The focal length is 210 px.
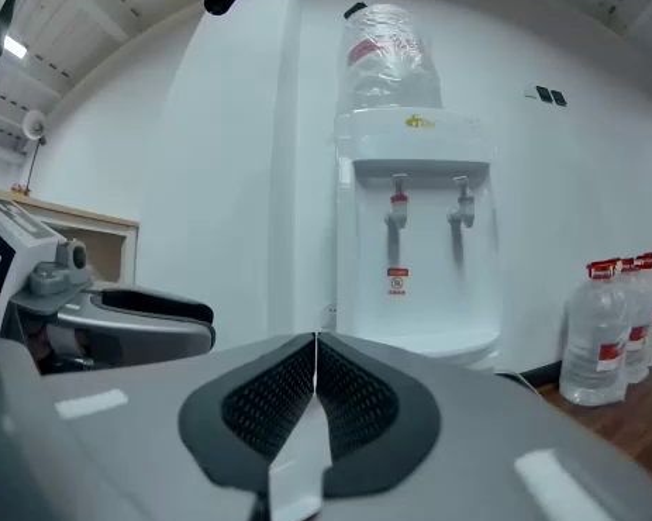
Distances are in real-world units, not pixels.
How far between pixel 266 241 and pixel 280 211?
120 mm

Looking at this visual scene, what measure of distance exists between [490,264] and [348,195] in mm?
258

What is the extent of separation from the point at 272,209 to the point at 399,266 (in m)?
0.36

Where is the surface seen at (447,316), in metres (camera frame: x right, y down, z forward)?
(0.194, 0.093, 0.316)

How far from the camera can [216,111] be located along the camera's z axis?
0.53m

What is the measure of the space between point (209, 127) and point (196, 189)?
8.27 inches

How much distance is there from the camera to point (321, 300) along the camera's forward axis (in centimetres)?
70.3

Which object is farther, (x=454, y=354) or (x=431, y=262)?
(x=431, y=262)

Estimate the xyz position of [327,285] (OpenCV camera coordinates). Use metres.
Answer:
(0.005, 0.081, 0.699)

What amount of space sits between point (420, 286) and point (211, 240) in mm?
513

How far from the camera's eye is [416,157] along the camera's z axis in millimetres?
288

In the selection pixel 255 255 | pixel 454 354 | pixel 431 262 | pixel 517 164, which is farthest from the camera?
pixel 517 164

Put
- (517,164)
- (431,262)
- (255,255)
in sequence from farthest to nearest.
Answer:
(517,164) > (255,255) > (431,262)

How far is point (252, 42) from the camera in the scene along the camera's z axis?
0.52 metres

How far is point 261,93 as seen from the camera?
1.690 feet

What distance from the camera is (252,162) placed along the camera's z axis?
518 millimetres

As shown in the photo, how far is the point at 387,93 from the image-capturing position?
0.34 meters

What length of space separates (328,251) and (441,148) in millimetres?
472

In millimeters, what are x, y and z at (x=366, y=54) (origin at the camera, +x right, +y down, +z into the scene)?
(95, -460, 342)

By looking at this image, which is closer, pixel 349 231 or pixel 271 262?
pixel 349 231

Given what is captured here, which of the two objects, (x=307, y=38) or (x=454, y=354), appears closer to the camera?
(x=454, y=354)

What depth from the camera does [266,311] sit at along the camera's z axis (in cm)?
51.7

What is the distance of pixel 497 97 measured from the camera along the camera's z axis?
61.5 centimetres
